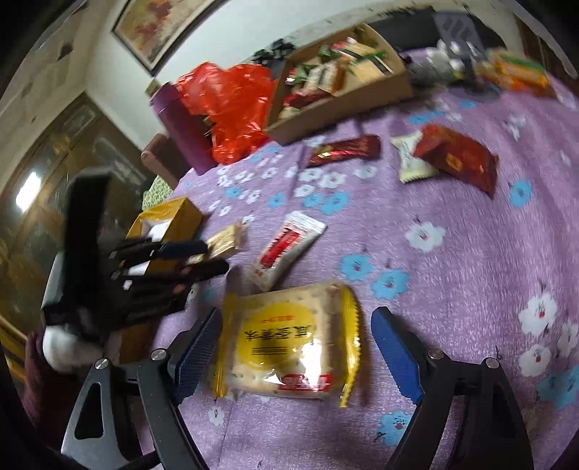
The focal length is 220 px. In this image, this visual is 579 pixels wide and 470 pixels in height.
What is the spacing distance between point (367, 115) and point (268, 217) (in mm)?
176

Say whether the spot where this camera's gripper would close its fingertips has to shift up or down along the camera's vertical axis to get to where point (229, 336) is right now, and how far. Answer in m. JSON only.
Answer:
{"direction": "down", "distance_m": 0.027}

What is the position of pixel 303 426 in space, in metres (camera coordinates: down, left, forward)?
(0.106, -0.005, 0.101)

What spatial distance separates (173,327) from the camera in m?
0.211

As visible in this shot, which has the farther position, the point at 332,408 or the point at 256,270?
the point at 256,270

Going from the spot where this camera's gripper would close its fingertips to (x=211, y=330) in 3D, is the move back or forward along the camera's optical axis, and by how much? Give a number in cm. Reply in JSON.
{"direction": "back", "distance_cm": 2.9}

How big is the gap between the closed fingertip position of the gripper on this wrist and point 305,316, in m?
0.008

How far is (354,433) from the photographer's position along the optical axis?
0.086 meters

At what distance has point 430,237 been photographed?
12.7 cm

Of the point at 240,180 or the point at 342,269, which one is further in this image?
the point at 240,180

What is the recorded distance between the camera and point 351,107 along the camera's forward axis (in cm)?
22.1

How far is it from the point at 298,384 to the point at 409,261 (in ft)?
0.322

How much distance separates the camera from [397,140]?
0.563ft

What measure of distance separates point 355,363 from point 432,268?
7.2 centimetres

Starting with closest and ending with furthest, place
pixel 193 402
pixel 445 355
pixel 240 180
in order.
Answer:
pixel 445 355
pixel 193 402
pixel 240 180

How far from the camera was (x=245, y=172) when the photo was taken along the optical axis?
0.318m

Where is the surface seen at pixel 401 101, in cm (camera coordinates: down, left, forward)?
(-19.2, -13.7, 21.8)

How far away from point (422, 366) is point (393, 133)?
0.217 m

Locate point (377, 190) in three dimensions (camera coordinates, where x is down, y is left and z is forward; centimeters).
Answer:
(-4.9, -6.9, 17.2)

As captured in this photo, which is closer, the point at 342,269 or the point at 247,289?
the point at 342,269

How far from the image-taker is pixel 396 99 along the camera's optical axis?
0.647ft

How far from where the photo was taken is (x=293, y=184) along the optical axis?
0.766 feet

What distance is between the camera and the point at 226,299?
0.172 meters

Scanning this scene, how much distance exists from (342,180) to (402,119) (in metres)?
0.112

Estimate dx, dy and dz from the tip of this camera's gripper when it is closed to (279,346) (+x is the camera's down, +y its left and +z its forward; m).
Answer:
(0.020, 0.010, -0.010)

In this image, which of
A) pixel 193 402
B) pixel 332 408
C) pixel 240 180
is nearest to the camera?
pixel 332 408

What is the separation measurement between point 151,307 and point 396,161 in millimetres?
228
